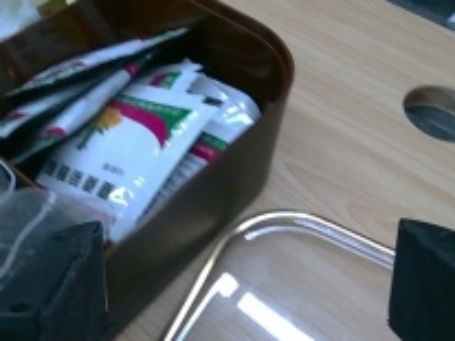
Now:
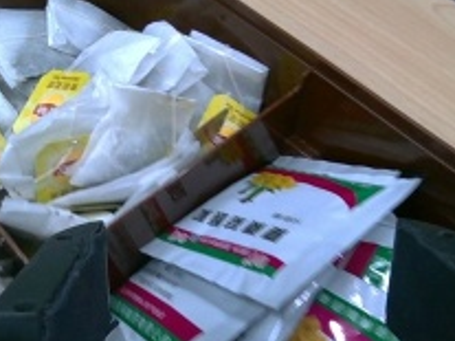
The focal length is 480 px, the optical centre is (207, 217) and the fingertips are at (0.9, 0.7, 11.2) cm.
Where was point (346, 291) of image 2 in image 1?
[141, 93]
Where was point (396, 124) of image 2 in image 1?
out of view
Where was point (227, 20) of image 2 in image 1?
out of view
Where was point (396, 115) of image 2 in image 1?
out of view
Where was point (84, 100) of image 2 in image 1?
out of view
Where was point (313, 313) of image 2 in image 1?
[115, 105]
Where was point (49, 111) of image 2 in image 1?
out of view
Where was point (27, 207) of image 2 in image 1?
out of view
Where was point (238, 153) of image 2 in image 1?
[76, 28]
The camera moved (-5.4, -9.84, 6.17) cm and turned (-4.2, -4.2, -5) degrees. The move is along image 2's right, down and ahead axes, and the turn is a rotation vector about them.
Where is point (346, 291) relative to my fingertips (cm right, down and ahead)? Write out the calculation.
Same point in image 1: (141, 93)
Lens distortion: small
With the camera's turn undone = (141, 93) rotated by (4.2, 4.2, 5) degrees = (188, 52)
Shift in y = 52 - 291 = -239 px
Pixels from centre = 52 - 217 = -165 px
Depth = (focal length · move down - pixels from centre · move ahead) / shift = (480 · (-9.84) - (-165) · 6.17) / (-239) = (-4723.2 - (-1018.05)) / (-239) = -3705.15 / (-239) = 15.5 cm
Right of the camera = (x - centre x) · depth / focal length = (346 - 207) · 15.5 / 480 = 4.5 cm
Down from the camera = (y - centre y) · depth / focal length = (291 - 217) · 15.5 / 480 = 2.4 cm
Offset = (right, down, depth) - fingertips = (4.5, 2.4, 15.5) - (0.9, 0.7, 11.2) = (3.6, 1.7, 4.3) cm
Between the fingers? no
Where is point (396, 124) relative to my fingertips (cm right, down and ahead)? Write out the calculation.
Same point in image 1: out of view, so can't triangulate
Depth ≈ 17.0 cm
Right of the camera = (x - centre x) · depth / focal length = (396 - 207) · 17.0 / 480 = 6.7 cm
Down from the camera = (y - centre y) · depth / focal length = (124 - 217) · 17.0 / 480 = -3.3 cm
Offset = (right, down, depth) - fingertips = (6.7, -3.3, 17.0) - (0.9, 0.7, 11.2) = (5.8, -4.0, 5.8) cm
Between the fingers? no
